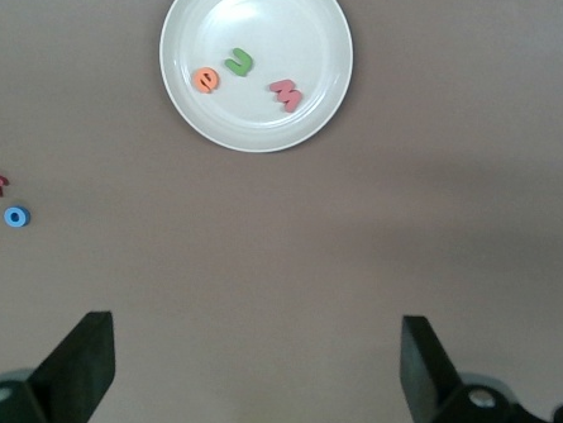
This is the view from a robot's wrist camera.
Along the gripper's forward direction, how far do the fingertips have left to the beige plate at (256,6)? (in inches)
About 14.5 inches.

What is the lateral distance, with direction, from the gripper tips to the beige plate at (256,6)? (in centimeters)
Should be 2.5 centimeters to the left.

